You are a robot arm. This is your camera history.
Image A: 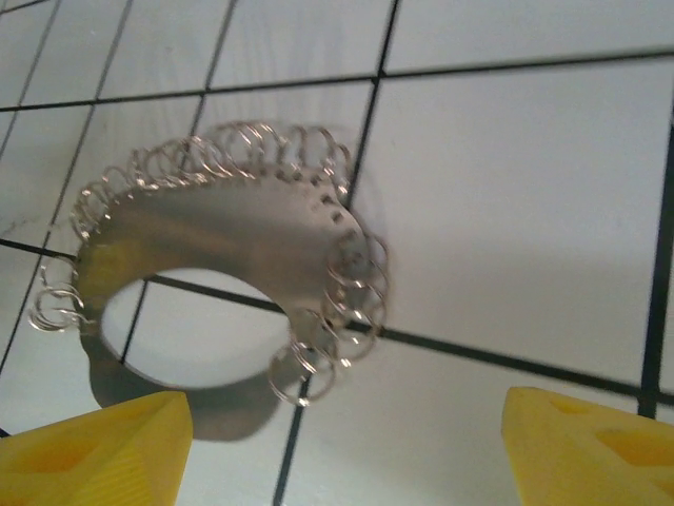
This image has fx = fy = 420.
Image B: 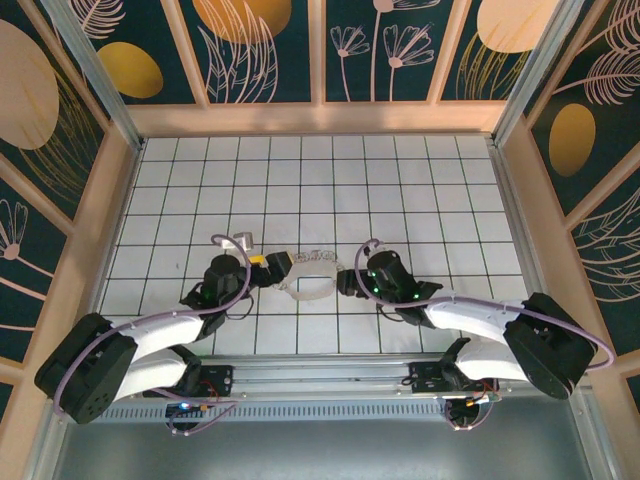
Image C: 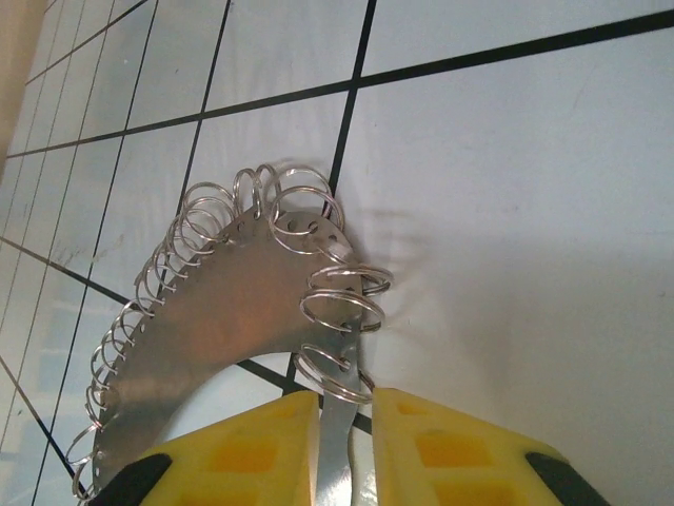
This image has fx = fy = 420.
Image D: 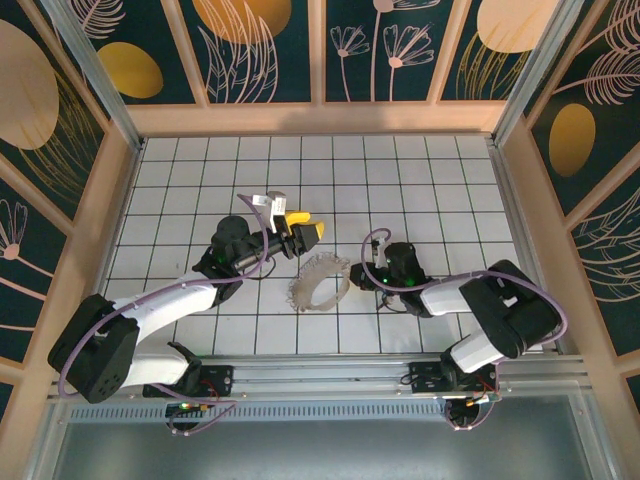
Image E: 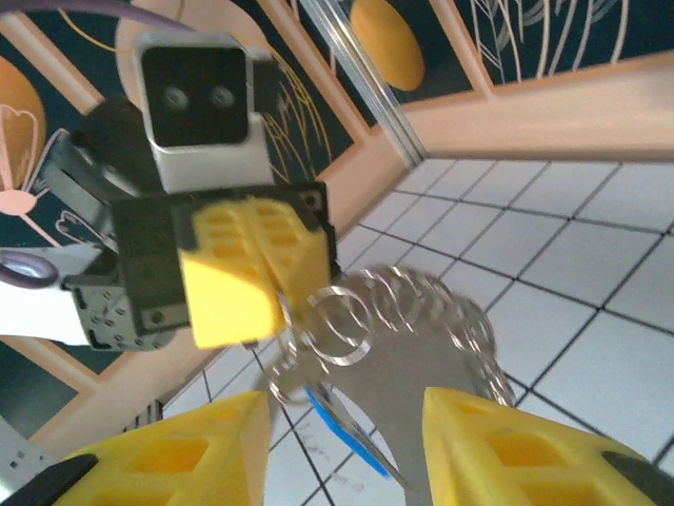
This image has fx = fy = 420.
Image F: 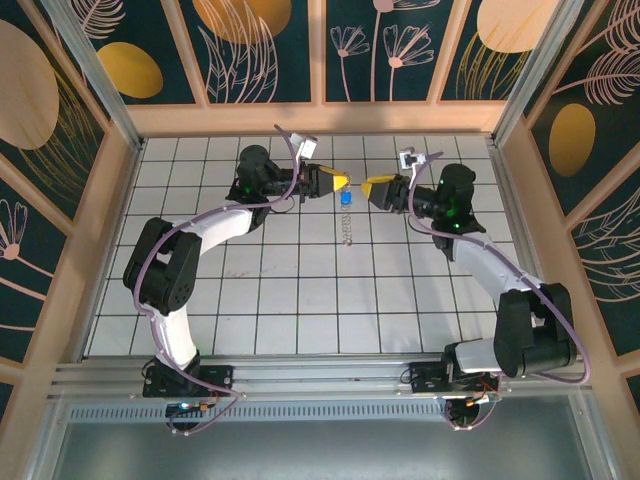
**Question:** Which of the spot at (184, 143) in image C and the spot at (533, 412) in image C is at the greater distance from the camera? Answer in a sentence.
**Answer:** In terms of distance to the camera, between the spot at (184, 143) in image C and the spot at (533, 412) in image C the larger belongs to the spot at (184, 143) in image C.

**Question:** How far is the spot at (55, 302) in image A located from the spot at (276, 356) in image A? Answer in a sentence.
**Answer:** The spot at (55, 302) in image A and the spot at (276, 356) in image A are 155 mm apart.

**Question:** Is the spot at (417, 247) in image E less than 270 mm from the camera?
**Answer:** No

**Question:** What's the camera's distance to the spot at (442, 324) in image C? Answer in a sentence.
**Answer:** Along the camera's viewing axis, the spot at (442, 324) in image C is 101 mm out.

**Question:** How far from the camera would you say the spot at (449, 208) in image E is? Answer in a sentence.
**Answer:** The depth of the spot at (449, 208) in image E is 658 mm.

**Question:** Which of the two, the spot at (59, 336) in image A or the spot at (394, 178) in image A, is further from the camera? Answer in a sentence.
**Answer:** Between the spot at (59, 336) in image A and the spot at (394, 178) in image A, the one lying at greater depth is the spot at (59, 336) in image A.

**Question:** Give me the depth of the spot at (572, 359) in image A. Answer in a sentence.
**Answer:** The spot at (572, 359) in image A sits 116 mm from the camera.

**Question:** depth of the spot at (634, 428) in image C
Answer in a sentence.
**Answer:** The distance between the camera and the spot at (634, 428) in image C comes out to 74 mm.

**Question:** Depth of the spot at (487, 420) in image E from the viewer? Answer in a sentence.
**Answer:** The distance from the camera to the spot at (487, 420) in image E is 73 mm.

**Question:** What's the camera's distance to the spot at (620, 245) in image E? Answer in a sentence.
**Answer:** The z-distance from the camera to the spot at (620, 245) in image E is 411 mm.

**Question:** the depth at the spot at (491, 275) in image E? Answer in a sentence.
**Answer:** In camera coordinates, the spot at (491, 275) in image E has a depth of 490 mm.

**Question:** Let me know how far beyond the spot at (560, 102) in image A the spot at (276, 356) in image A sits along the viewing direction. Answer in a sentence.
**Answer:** Seen from the camera, the spot at (276, 356) in image A lies further off than the spot at (560, 102) in image A by about 24 mm.

